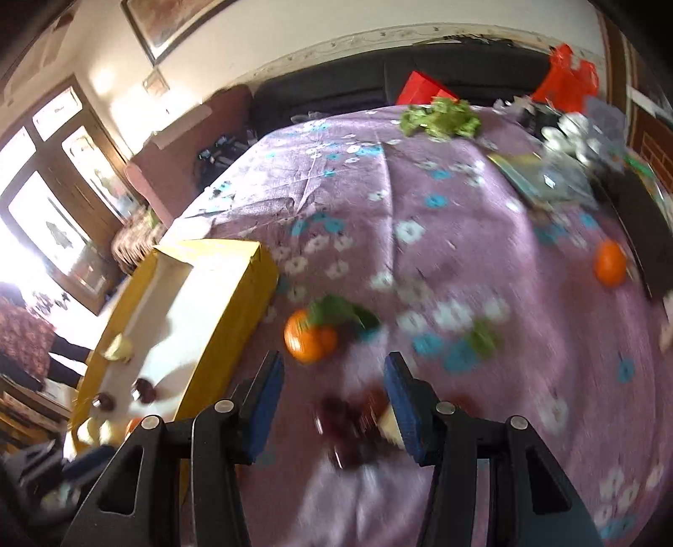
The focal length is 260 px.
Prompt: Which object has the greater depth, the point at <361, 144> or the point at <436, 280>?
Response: The point at <361, 144>.

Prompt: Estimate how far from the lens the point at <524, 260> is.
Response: ~163 millimeters.

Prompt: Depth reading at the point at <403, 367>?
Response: ~101 millimeters.

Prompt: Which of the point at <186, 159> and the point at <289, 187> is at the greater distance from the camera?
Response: The point at <186, 159>.

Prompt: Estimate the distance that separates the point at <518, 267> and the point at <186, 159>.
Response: ~1460 millimeters.

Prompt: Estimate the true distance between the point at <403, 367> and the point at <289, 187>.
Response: ~316 millimeters.

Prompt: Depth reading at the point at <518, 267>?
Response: ~167 millimeters.

